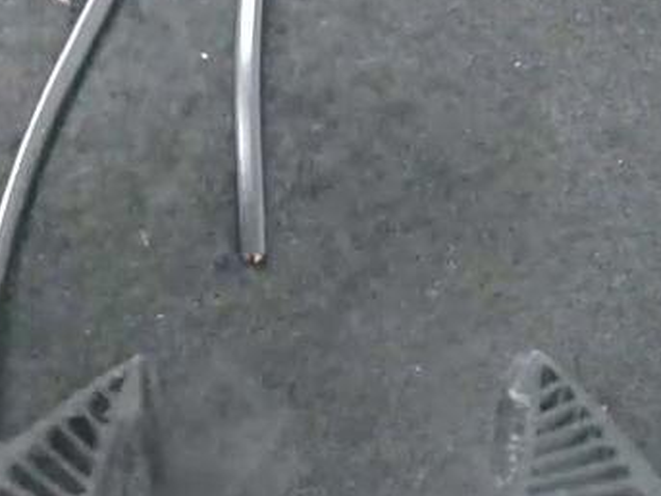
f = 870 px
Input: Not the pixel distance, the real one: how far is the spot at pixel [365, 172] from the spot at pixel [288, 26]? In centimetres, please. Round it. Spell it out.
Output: three centimetres
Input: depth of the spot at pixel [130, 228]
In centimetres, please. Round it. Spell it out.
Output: sixteen centimetres
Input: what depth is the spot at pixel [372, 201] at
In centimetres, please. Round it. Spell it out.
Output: seventeen centimetres
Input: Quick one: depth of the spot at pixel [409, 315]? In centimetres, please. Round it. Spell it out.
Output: seventeen centimetres
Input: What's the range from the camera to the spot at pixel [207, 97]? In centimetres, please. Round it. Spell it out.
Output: seventeen centimetres
